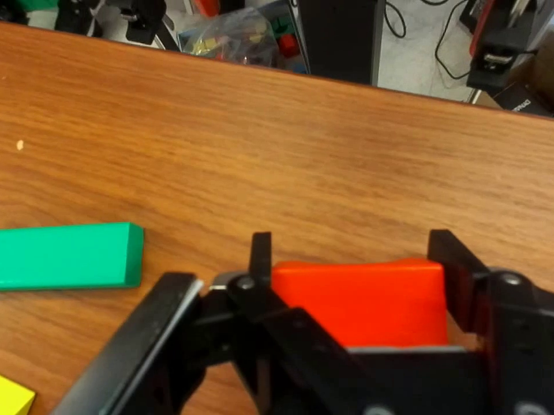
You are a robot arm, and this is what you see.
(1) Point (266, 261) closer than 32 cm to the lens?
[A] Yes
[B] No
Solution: A
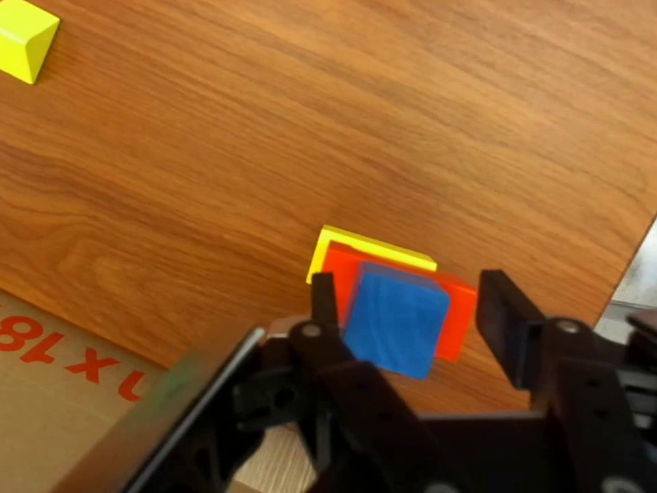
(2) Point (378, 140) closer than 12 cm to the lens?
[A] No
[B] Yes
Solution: A
